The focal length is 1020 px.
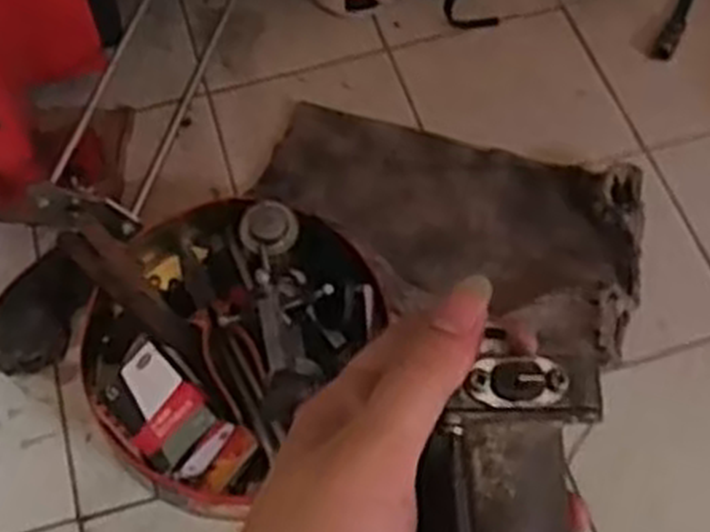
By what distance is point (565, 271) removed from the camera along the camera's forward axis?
2.985 ft

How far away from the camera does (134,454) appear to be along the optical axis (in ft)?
2.556

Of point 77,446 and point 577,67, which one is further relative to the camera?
point 577,67

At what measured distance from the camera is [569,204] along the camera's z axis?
96.3cm

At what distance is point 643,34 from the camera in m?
1.070

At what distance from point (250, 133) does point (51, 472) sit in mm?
377

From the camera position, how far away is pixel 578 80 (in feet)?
3.425

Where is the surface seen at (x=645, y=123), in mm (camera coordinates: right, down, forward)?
(287, -143, 1019)

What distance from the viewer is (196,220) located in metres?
0.945

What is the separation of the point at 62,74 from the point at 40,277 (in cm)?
20.5

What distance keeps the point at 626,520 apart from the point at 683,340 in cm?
16.9

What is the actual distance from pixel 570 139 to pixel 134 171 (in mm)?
435

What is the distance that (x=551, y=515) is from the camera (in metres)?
0.323

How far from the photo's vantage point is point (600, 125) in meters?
1.018

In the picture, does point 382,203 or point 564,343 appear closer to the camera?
point 564,343

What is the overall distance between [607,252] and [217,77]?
0.437 meters

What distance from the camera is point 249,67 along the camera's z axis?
107.7 cm

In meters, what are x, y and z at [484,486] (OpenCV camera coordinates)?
(0.038, 0.064, 0.312)

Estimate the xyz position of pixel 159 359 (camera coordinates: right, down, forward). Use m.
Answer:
(-0.155, 0.072, 0.808)

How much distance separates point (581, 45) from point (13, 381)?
0.656 m

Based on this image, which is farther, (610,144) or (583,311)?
(610,144)
